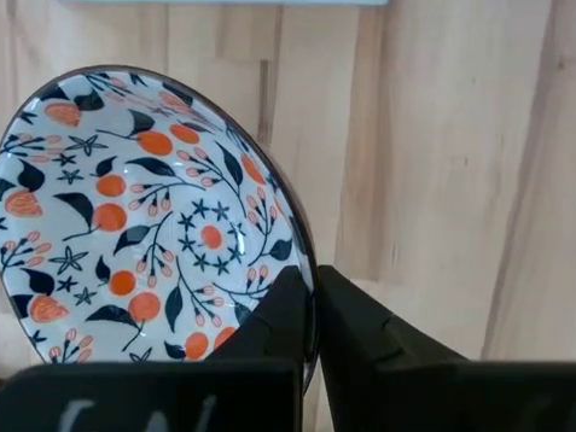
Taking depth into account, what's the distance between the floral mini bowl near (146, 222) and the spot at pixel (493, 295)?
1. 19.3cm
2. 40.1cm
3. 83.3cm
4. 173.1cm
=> 1
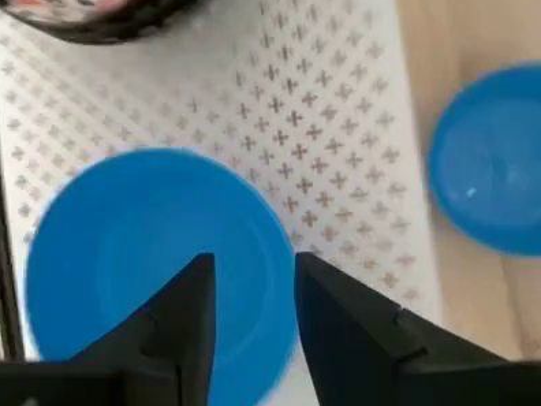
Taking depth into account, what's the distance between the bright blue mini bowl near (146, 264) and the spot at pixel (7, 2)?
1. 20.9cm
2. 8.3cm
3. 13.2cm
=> 3
